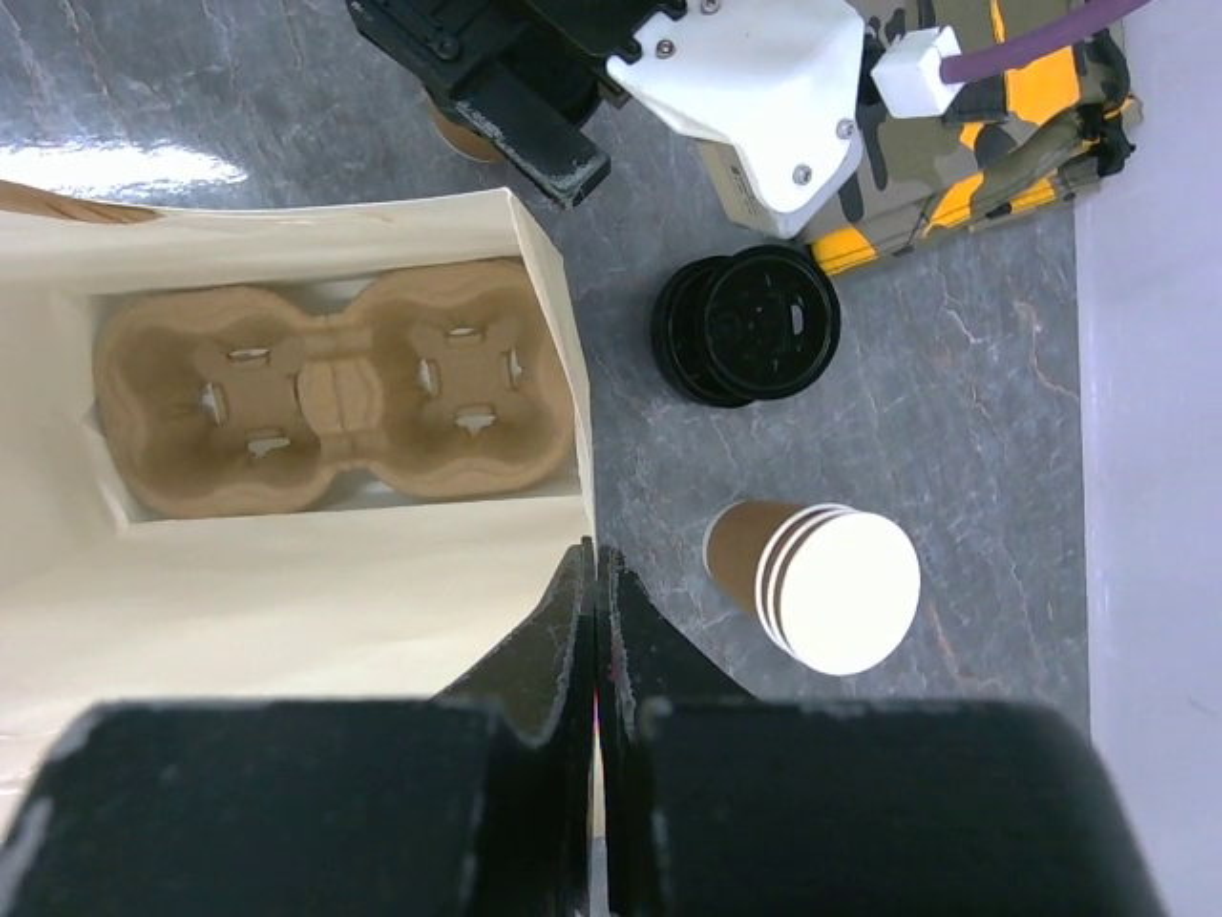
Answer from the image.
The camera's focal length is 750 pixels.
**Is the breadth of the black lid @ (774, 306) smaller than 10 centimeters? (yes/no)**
yes

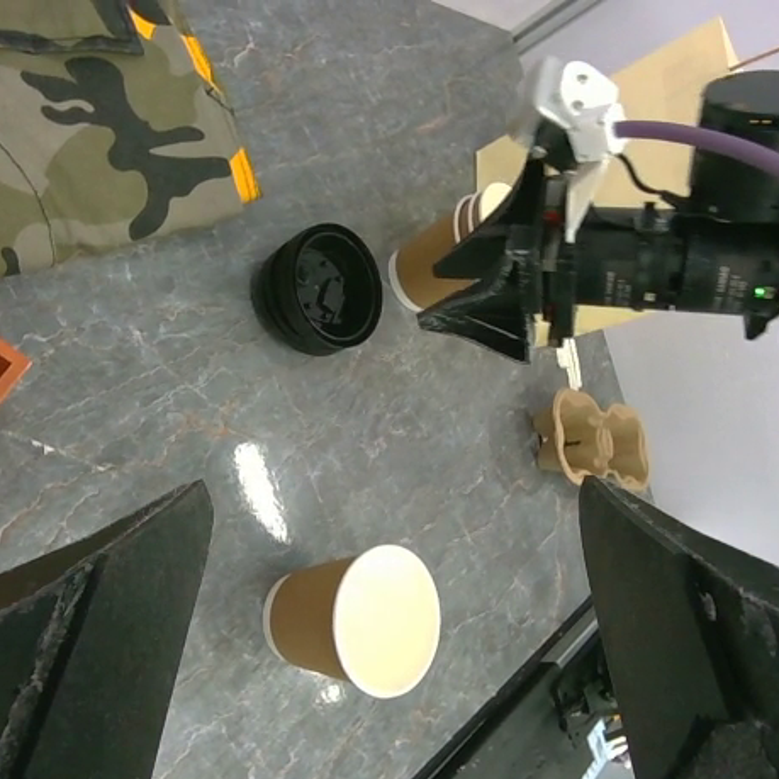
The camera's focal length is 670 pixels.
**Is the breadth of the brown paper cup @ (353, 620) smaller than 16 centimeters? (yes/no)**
yes

